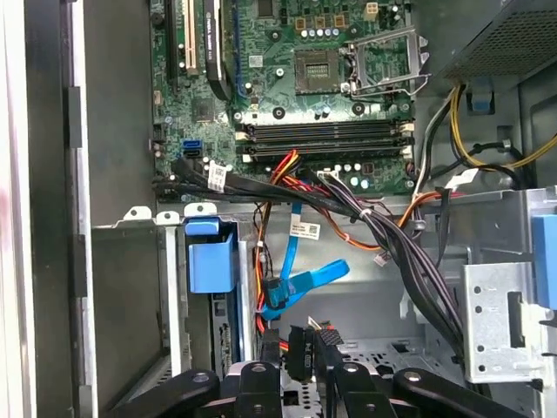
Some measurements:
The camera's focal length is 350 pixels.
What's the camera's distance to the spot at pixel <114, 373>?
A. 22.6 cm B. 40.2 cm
A

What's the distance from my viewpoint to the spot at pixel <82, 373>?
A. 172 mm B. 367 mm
A

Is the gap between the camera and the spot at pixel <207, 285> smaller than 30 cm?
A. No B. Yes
B

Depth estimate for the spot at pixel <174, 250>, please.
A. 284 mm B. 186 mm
B

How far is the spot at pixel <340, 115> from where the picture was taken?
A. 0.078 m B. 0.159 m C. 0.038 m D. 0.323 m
D

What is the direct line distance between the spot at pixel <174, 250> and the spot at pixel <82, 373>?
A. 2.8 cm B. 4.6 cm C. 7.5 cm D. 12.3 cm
C

